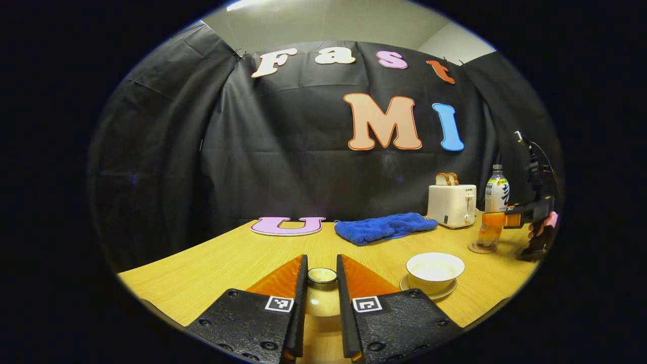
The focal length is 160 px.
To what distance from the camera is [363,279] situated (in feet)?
0.34

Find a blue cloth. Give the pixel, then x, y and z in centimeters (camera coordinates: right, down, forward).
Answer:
(384, 227), at (18.7, 14.6, 44.8)

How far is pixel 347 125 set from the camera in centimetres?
70.5

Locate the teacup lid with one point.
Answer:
(322,276)

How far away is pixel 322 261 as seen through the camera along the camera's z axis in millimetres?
335

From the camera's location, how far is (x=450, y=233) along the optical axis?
1.322ft

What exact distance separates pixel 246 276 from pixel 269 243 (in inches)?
7.79

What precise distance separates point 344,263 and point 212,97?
106.6cm

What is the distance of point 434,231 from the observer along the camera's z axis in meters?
0.46

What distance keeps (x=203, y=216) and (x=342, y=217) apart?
2.411ft

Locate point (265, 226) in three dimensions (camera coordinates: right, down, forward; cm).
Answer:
(-22.8, 19.0, 60.3)

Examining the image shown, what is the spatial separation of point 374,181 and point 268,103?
736 mm

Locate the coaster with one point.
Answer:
[474, 248]

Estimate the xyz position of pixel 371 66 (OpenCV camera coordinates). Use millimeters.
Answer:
(285, -783, 669)

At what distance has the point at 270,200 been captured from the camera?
30.84 inches

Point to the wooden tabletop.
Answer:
(227, 258)

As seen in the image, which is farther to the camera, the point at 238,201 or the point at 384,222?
the point at 238,201

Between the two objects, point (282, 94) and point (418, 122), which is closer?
point (418, 122)

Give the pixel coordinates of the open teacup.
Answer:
(434, 272)

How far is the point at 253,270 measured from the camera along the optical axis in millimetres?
268

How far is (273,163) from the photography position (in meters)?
0.78
